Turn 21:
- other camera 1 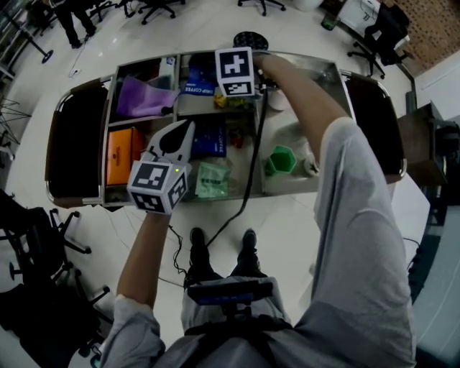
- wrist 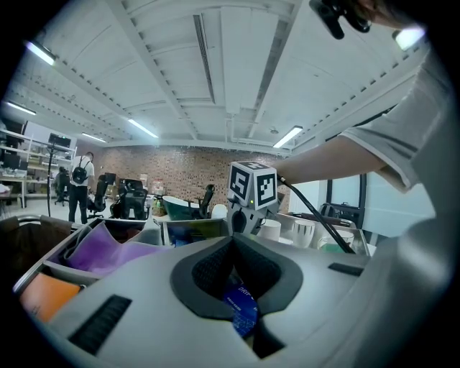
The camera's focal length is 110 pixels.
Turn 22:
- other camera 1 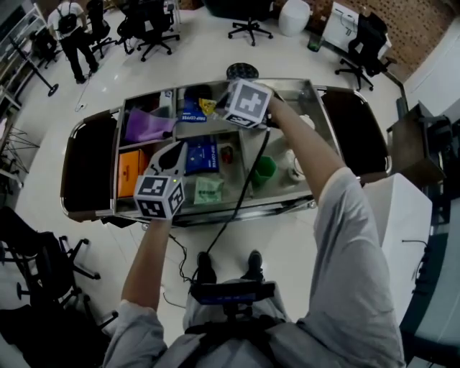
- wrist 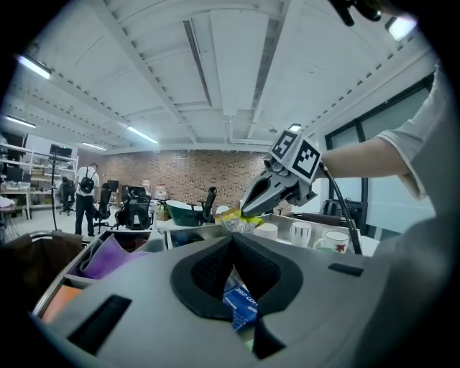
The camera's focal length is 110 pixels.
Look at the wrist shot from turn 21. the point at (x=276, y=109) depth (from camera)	1.97 m.
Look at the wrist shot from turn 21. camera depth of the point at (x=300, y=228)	0.32 m.
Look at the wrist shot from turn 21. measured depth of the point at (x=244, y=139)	3.13 m.
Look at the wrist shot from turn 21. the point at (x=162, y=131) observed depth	3.19 m.
